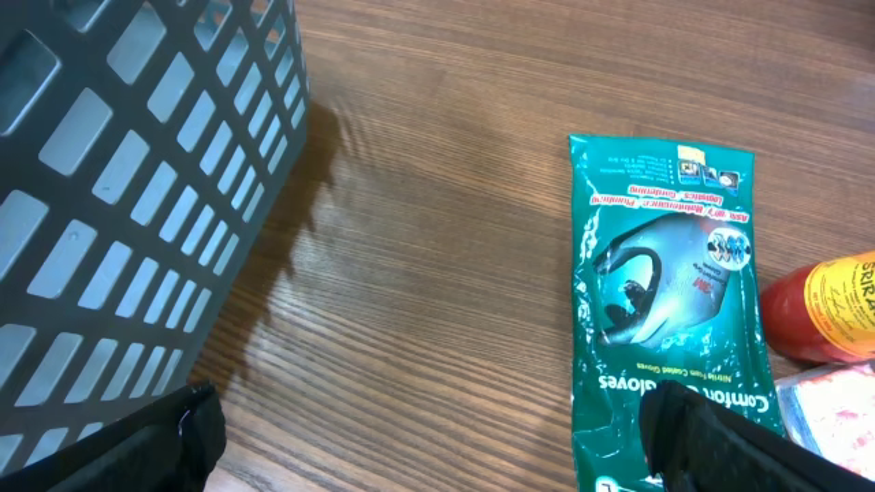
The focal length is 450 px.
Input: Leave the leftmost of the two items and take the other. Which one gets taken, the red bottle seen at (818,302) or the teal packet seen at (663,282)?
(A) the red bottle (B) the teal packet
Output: A
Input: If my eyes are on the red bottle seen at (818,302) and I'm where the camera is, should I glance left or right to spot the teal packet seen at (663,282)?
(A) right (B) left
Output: B
